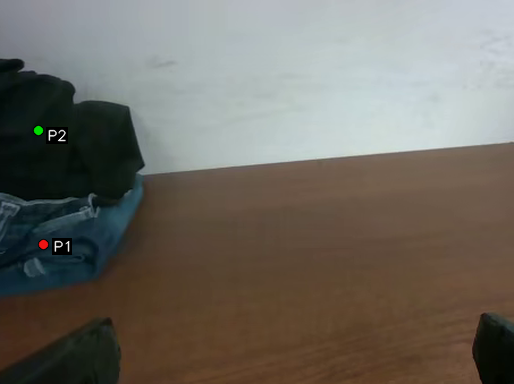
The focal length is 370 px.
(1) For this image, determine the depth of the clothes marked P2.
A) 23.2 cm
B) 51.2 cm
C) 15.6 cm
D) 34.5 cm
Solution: D) 34.5 cm
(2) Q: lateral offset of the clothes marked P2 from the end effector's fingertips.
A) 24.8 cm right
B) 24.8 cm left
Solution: B) 24.8 cm left
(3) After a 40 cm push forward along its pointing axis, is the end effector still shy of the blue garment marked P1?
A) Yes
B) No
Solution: B) No
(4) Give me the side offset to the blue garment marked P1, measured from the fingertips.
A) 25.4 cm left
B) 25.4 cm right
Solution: A) 25.4 cm left
